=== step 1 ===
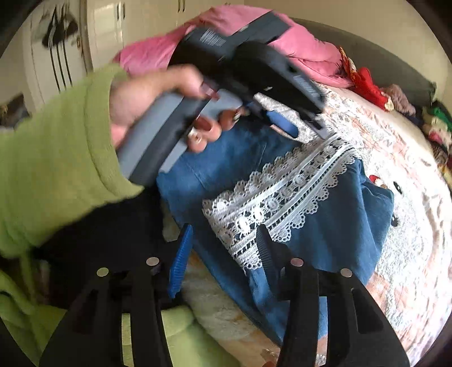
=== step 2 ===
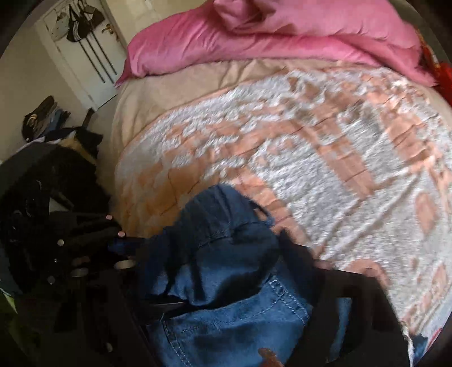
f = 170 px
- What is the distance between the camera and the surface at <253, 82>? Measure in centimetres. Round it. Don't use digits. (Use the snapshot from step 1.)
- eleven centimetres
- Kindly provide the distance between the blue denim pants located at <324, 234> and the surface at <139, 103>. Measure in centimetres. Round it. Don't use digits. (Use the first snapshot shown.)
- twenty centimetres
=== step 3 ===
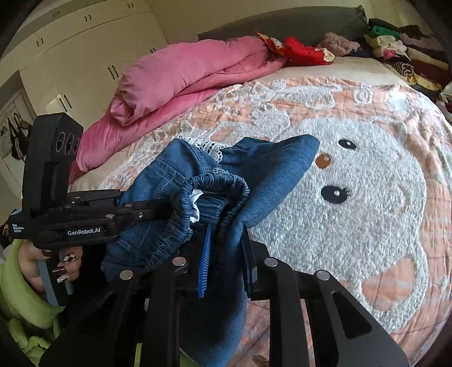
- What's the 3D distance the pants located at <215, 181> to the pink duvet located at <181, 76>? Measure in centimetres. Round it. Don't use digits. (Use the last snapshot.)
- fifty-five centimetres
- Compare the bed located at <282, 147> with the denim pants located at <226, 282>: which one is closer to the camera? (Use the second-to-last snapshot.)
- the denim pants
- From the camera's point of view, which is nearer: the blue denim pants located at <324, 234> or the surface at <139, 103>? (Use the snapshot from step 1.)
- the surface at <139, 103>
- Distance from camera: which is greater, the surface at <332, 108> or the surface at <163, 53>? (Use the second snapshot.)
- the surface at <163, 53>
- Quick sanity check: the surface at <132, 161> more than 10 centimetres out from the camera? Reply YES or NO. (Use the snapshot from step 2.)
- YES
